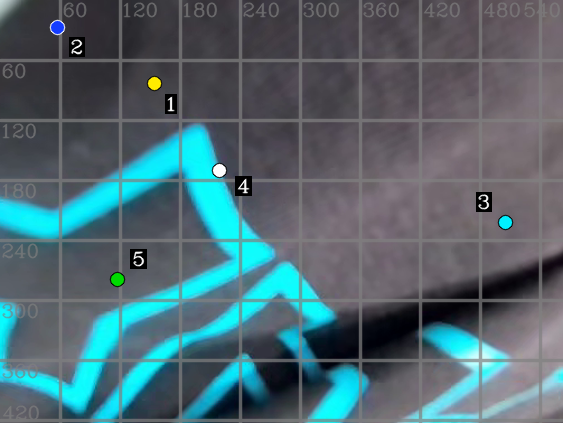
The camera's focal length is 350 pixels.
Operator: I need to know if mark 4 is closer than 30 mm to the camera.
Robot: no
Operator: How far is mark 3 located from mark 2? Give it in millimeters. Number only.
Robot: 85
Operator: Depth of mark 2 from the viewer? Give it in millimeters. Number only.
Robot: 58
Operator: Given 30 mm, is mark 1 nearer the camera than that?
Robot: no
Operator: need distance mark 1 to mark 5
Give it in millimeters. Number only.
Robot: 38
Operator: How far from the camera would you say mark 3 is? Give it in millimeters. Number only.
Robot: 68
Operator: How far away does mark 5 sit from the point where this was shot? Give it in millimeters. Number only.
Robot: 72
